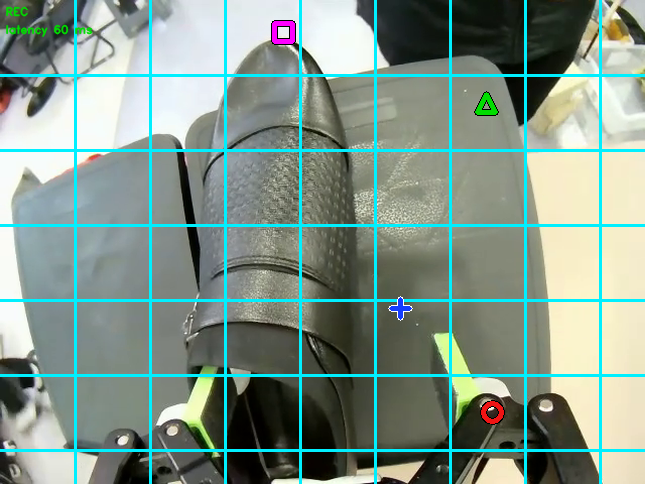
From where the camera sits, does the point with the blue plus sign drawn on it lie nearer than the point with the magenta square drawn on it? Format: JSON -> {"result": true}
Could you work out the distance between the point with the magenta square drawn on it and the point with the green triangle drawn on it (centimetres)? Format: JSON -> {"result_cm": 165.0}
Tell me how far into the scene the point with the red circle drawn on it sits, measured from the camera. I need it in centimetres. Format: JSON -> {"result_cm": 8.7}
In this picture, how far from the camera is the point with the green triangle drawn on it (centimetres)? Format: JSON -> {"result_cm": 20.0}
